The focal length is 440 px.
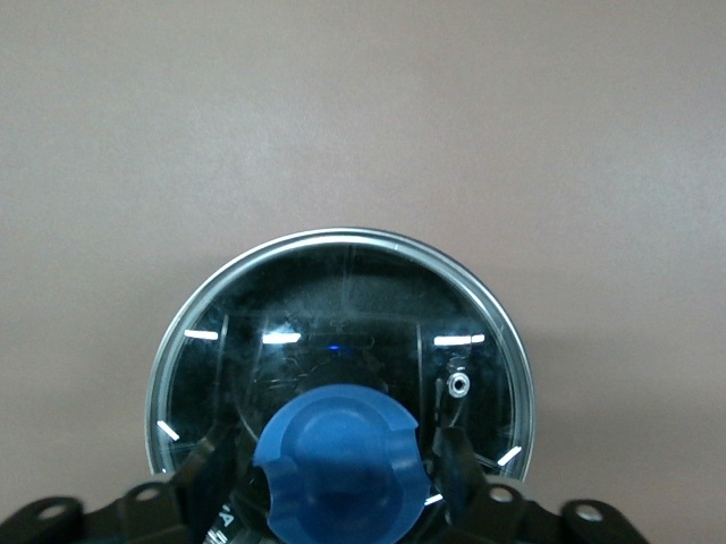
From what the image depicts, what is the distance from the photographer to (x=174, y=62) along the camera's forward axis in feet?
0.858

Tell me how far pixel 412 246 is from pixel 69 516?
0.450 ft

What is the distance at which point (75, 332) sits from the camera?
10.61 inches

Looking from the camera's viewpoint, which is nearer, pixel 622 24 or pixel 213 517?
pixel 213 517

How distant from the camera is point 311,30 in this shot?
26.3cm

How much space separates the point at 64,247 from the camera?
26.6 centimetres

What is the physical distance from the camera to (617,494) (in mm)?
287

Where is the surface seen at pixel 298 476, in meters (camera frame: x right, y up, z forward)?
(-0.023, -0.067, 0.147)

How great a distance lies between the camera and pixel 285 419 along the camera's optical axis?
0.481ft

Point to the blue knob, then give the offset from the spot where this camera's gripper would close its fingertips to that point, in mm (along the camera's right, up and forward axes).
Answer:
[336, 453], offset (0, 2, -16)

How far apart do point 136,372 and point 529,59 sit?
0.310 meters

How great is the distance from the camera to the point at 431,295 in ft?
0.628

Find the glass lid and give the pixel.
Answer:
(340, 339)

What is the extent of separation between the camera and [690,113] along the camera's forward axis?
27.3cm

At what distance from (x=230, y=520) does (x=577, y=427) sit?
21.7cm

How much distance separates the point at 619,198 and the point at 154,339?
304 millimetres

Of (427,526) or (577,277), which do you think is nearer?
(427,526)

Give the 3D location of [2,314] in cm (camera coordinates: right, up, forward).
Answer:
(-22.3, -2.3, 26.7)

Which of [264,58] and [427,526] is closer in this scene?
[427,526]
